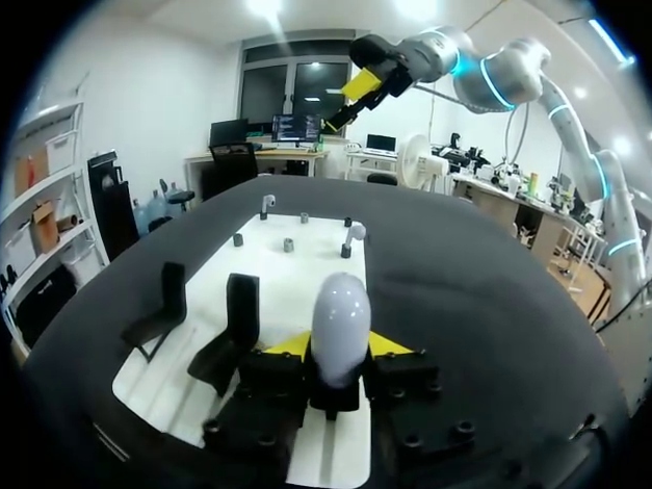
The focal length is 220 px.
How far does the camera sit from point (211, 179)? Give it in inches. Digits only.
101.2

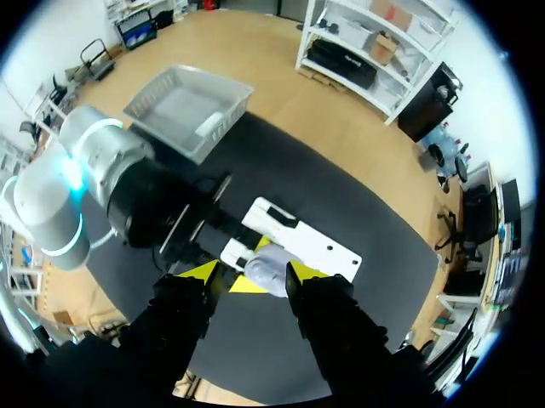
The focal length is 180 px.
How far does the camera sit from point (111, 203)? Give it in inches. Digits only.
3.7

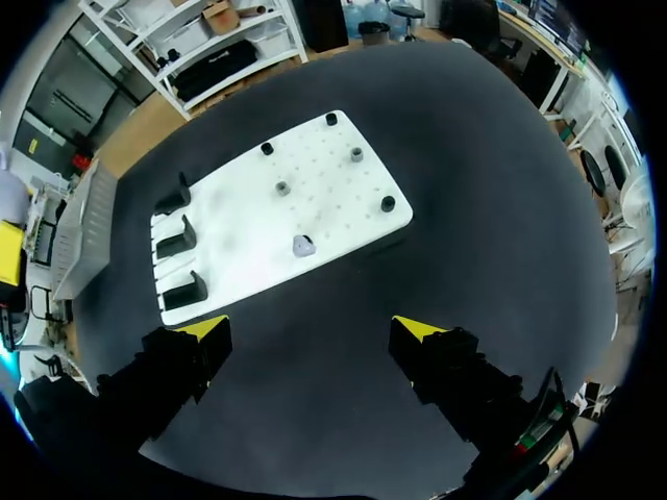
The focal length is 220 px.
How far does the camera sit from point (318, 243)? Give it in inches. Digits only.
7.7

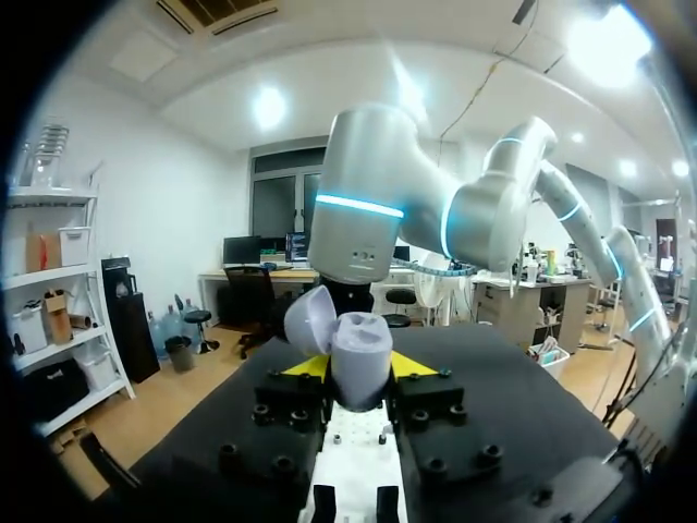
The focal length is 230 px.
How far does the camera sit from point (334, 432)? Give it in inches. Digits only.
10.3

